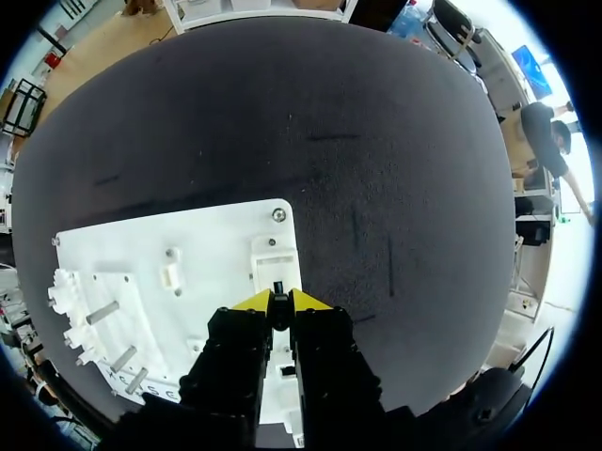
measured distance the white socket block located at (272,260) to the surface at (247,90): 14.0 cm
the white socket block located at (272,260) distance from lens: 11.8 cm
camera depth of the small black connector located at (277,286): 11.7 cm
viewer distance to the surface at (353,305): 15.4 cm
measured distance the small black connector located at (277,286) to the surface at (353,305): 7.9 cm
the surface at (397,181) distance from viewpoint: 15.7 cm
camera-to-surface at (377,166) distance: 15.5 cm
